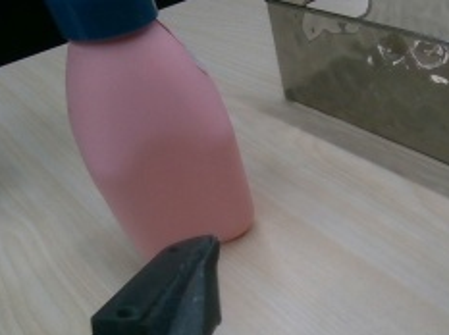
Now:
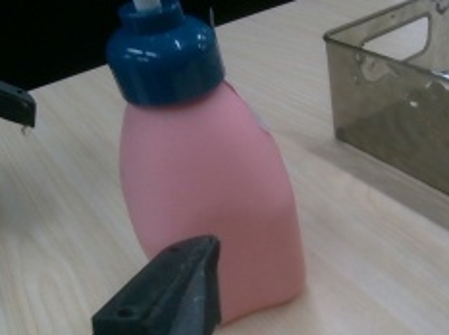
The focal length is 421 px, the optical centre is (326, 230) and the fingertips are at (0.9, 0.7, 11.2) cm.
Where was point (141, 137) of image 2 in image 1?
[84, 73]
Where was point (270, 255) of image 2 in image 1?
[215, 187]
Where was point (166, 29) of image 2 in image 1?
out of view
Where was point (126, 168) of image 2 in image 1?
[72, 104]
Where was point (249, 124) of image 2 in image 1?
[184, 60]
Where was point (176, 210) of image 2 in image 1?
[122, 141]
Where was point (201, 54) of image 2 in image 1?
out of view
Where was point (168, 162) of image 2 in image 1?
[110, 94]
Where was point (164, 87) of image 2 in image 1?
[100, 22]
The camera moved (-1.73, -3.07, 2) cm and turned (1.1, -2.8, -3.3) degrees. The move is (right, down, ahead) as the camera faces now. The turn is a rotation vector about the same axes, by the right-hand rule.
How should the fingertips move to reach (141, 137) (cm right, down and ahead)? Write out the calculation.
Match in image 1: (84, 73)
Lens distortion: small
Without the rotation = (84, 73) rotated by (-1.1, 2.8, 3.3) degrees = (121, 73)
Parallax in y = 73 - 137 = -64 px
Pixels from centre = 73 - 230 = -157 px
Depth = (focal length × move down - pixels from centre × move ahead) / parallax = (421 × (-3.07) - (-157) × 2) / (-64) = (-1292.47 - (-314)) / (-64) = -978.47 / (-64) = 15.3 cm
Right of the camera = (x - centre x) × depth / focal length = (141 - 326) × 15.3 / 421 = -6.7 cm
Down from the camera = (y - centre y) × depth / focal length = (137 - 230) × 15.3 / 421 = -3.4 cm
Offset = (right, down, depth) - fingertips = (-6.7, -3.4, 15.3) - (0.9, 0.7, 11.2) = (-7.6, -4.1, 4.1) cm
Between the fingers? no
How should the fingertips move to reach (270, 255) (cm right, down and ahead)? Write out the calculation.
Match in image 1: (215, 187)
Lens distortion: small
Without the rotation = (215, 187) rotated by (-1.1, 2.8, 3.3) degrees = (239, 190)
Parallax in y = 190 - 255 = -65 px
Pixels from centre = 190 - 230 = -40 px
Depth = (focal length × move down - pixels from centre × move ahead) / parallax = (421 × (-3.07) - (-40) × 2) / (-65) = (-1292.47 - (-80)) / (-65) = -1212.47 / (-65) = 18.7 cm
Right of the camera = (x - centre x) × depth / focal length = (270 - 326) × 18.7 / 421 = -2.5 cm
Down from the camera = (y - centre y) × depth / focal length = (255 - 230) × 18.7 / 421 = 1.1 cm
Offset = (right, down, depth) - fingertips = (-2.5, 1.1, 18.7) - (0.9, 0.7, 11.2) = (-3.4, 0.4, 7.5) cm
Between the fingers? no
